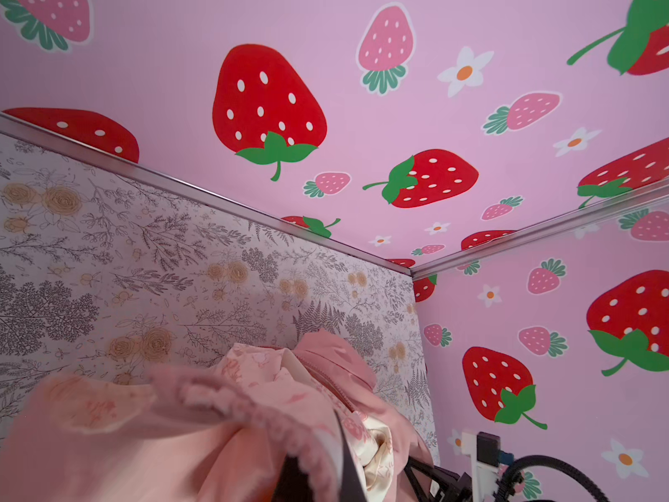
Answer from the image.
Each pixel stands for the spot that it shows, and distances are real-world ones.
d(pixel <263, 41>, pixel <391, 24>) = 14 cm
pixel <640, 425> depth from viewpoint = 57 cm
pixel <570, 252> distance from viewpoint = 72 cm
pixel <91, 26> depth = 29 cm
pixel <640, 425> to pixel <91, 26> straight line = 105 cm
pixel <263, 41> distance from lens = 33 cm
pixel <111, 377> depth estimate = 34 cm
